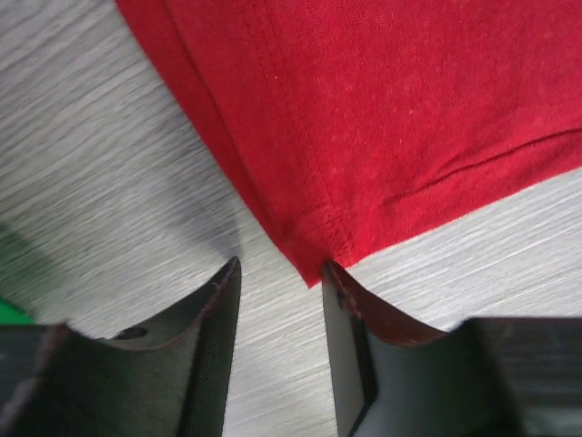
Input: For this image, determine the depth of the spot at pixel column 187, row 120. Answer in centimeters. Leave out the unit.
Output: 11.5
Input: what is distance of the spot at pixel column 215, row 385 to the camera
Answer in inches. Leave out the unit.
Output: 3.5
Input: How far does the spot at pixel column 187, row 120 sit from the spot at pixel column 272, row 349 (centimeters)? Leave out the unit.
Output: 13.3
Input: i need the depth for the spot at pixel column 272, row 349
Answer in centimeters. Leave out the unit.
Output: 19.6
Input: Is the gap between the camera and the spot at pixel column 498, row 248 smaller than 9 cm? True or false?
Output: False.
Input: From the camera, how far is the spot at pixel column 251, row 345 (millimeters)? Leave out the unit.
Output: 191
